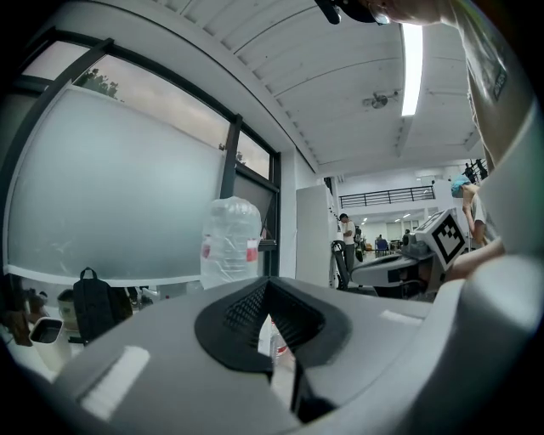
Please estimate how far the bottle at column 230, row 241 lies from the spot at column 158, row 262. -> 2 ft.
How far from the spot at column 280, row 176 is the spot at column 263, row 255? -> 4 ft.
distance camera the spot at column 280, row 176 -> 7 ft.
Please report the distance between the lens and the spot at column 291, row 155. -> 6 ft.
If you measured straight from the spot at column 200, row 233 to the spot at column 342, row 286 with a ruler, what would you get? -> 6 ft.
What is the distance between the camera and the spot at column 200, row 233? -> 3 ft.
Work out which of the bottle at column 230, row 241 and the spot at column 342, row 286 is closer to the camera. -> The bottle at column 230, row 241.
